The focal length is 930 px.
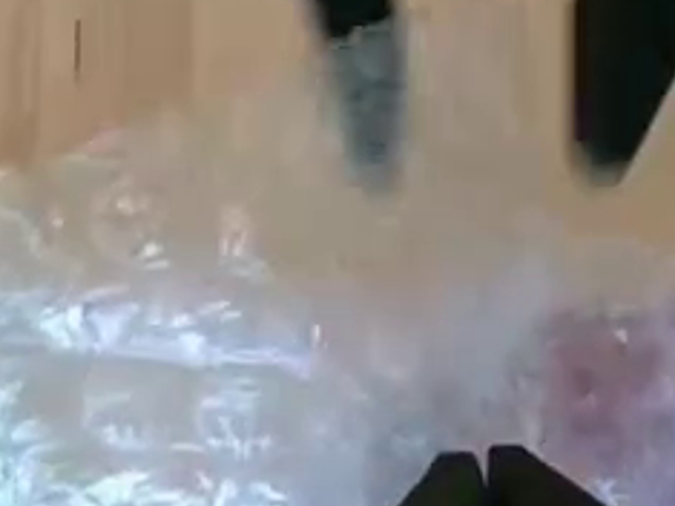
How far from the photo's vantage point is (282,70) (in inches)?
9.84

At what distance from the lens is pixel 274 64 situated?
25.1cm

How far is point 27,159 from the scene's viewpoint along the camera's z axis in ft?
0.851

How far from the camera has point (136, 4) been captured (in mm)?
261

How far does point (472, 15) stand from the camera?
0.799 ft

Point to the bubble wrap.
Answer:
(481,406)
